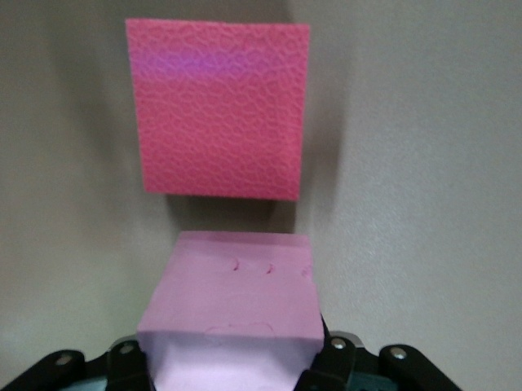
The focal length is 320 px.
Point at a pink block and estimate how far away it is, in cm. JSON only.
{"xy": [233, 284], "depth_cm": 11.9}
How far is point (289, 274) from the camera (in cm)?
12.4
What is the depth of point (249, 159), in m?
0.113
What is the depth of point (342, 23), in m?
0.148
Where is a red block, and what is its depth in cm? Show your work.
Position in the image: (219, 111)
Edges: (209, 195), (218, 23)
Span in the image = sqrt((218 - 209)^2 + (195 - 23)^2) = 172 px
Actual span: about 5.8 cm
Depth = focal length * actual span / span in the image = 320 * 5.8 / 172 = 10.8 cm
